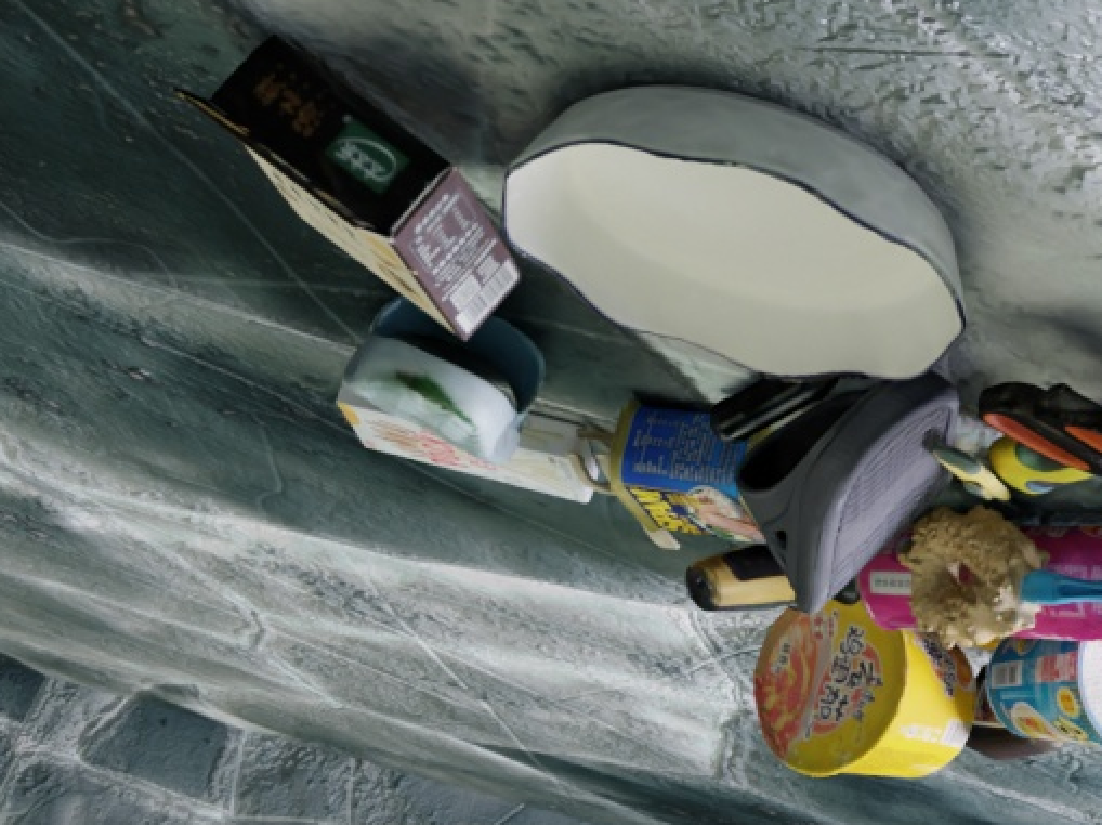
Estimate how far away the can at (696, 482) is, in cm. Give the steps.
Edge pixels: (675, 405), (675, 548)
True span ≈ 8.4 cm
Span in pixels = 548 - 405 = 143 px
Focal length ≈ 1990 px
Distance from the camera = focal length * true span / span in pixels = 1990 * 8.4 / 143 = 116.9 cm
